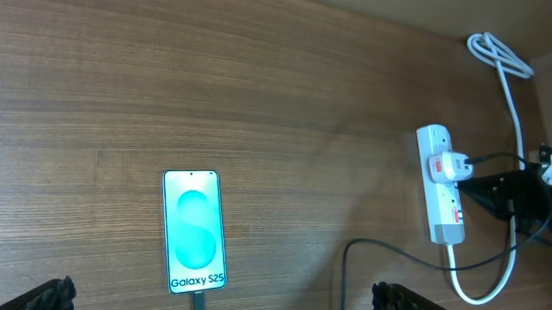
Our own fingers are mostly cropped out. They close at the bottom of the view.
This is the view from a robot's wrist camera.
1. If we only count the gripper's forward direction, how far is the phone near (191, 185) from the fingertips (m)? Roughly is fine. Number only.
0.29
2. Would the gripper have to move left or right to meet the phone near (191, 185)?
left
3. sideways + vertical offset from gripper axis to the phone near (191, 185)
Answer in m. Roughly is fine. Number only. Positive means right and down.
[-0.05, 0.11]
